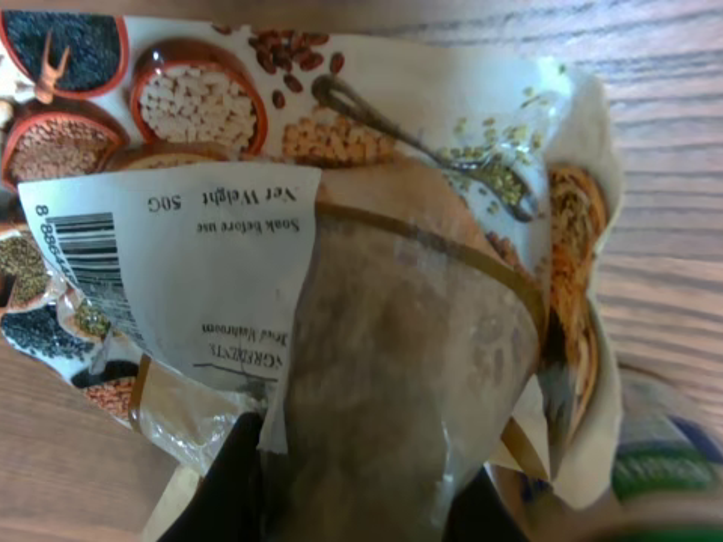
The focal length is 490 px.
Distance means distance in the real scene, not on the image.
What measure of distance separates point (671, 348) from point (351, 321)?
0.416ft

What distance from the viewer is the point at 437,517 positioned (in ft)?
0.214

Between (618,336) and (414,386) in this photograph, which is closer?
(414,386)

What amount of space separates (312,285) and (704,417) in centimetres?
13.6

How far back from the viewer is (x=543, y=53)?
128mm

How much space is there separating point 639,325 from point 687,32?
0.264 ft

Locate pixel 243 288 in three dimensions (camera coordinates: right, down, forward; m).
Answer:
(-0.020, 0.003, 0.081)

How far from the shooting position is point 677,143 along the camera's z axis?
134mm

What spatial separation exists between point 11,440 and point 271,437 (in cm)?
19.6

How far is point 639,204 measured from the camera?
0.462ft

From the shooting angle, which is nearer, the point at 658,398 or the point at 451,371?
the point at 451,371

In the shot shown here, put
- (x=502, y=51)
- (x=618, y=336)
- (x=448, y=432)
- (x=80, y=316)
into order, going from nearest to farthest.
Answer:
(x=448, y=432) → (x=80, y=316) → (x=502, y=51) → (x=618, y=336)

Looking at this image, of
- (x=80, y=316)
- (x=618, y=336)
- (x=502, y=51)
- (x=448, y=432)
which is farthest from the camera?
(x=618, y=336)

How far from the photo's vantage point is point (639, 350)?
157 millimetres

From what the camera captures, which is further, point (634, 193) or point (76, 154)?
point (634, 193)

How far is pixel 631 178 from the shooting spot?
138 mm

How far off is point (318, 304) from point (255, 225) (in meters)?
0.017

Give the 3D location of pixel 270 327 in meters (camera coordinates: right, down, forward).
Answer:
(-0.015, 0.009, 0.080)

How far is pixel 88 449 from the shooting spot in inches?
7.83

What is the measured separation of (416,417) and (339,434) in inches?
0.46

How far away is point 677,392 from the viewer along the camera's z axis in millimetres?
157

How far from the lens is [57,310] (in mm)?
92

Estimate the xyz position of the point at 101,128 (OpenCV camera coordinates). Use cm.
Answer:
(-4.6, -2.5, 8.4)
